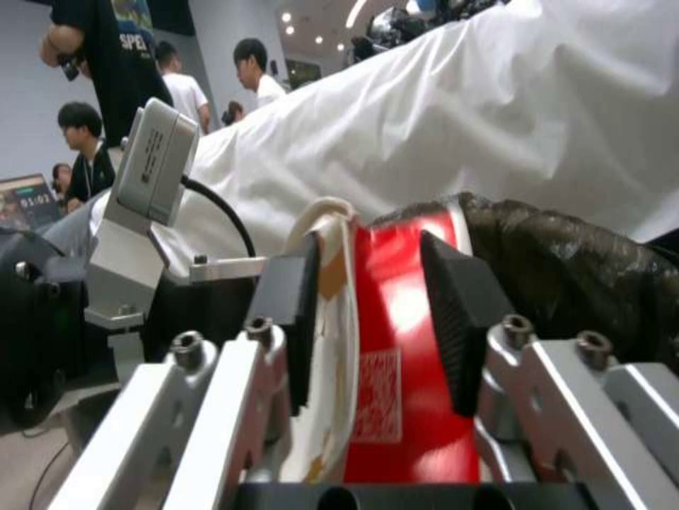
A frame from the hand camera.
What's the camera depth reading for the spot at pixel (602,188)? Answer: The depth is 27.8 cm.
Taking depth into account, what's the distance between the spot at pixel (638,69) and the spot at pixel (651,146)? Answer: It comes to 4.6 cm.
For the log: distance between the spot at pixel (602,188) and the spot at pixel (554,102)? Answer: approx 6.6 cm
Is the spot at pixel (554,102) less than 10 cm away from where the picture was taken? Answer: no
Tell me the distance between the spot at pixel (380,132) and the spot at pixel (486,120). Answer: I get 10.2 cm.
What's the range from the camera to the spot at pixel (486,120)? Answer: Roughly 31.2 cm from the viewpoint.
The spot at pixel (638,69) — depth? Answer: It's roughly 25.3 cm from the lens.
